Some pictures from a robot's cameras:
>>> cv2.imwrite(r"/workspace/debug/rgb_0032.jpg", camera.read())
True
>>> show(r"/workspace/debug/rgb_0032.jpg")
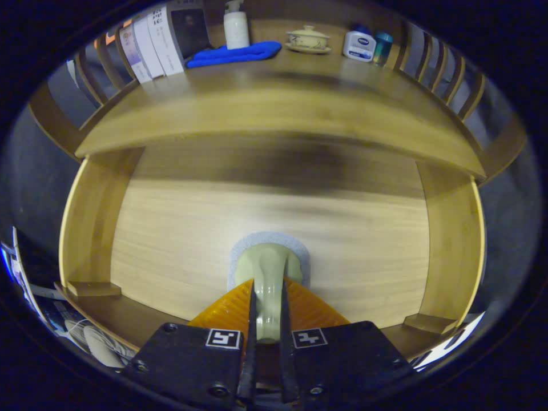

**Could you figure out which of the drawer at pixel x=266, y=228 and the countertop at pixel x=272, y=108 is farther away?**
The drawer.

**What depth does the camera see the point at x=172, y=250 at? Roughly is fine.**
189 mm.

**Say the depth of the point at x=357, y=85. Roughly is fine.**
156 mm.

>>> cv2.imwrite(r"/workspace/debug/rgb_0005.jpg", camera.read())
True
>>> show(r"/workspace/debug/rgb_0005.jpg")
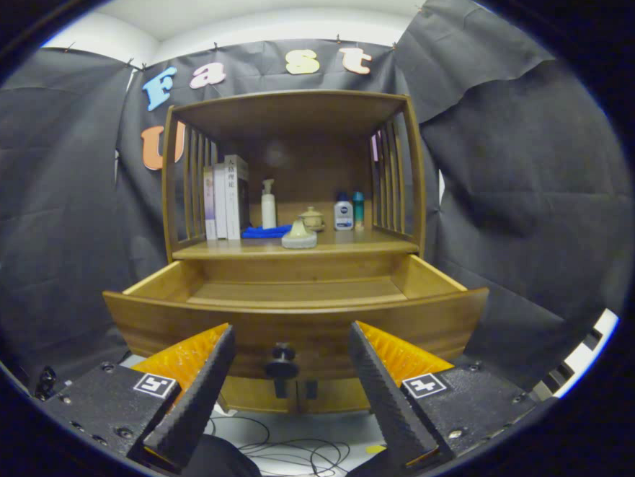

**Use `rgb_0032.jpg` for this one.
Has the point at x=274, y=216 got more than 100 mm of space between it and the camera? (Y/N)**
Y.

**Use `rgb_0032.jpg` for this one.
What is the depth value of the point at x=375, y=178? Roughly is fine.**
220 mm.

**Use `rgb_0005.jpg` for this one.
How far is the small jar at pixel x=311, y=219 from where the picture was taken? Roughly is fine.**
710 mm.

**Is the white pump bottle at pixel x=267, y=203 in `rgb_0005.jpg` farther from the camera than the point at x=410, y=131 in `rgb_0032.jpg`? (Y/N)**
Y.

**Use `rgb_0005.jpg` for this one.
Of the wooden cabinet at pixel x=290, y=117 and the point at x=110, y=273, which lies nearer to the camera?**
The wooden cabinet at pixel x=290, y=117.

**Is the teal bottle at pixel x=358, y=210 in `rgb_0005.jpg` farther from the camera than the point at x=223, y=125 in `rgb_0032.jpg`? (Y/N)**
Y.

